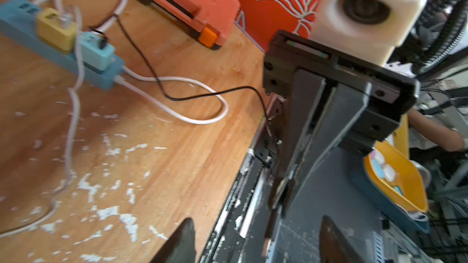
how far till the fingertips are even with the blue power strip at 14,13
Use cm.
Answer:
26.2 cm in the pointing direction.
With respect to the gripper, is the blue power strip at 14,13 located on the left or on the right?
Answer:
Left, I think.
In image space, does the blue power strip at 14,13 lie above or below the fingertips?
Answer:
In the photo, the blue power strip at 14,13 is above the fingertips.
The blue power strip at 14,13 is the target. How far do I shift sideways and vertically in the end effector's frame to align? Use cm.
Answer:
You'd move 34.0 cm to the left and 6.2 cm up.
